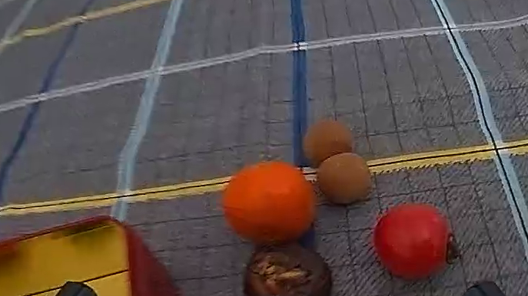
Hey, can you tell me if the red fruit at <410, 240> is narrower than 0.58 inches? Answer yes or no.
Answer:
No.
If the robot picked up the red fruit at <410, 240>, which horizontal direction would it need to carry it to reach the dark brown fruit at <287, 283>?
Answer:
left
